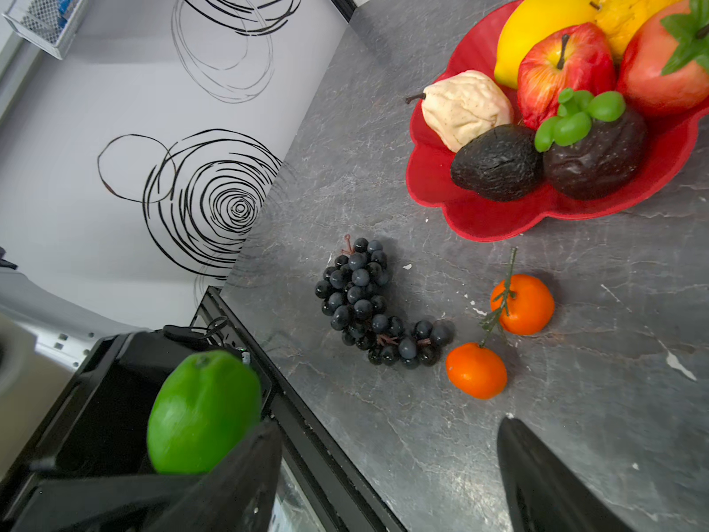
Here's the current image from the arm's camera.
Question: What is the fingertip distance to the black avocado seen at (496, 167)? Tell me briefly.
Answer: About 20.8 cm straight-line.

Question: Should the hand be moved left or right to match up with the green fruit seen at (206, 411)? Tell me briefly.
Answer: Hmm, left.

Question: Where's the fruit bowl seen at (484, 220) relative to the claw, left or right? Tell me briefly.
Answer: Right, no doubt.

Question: How much should the hand move up or down, in its own frame, to line up with the fruit bowl seen at (484, 220)? Answer in a sentence.
Answer: That's 0.5 cm up, gripper frame.

